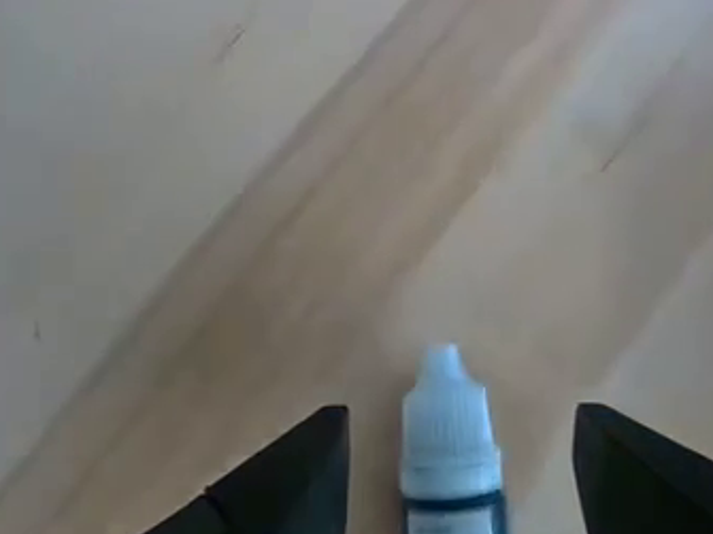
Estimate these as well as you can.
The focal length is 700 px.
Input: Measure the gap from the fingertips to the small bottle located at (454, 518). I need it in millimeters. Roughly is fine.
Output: Roughly 13 mm.
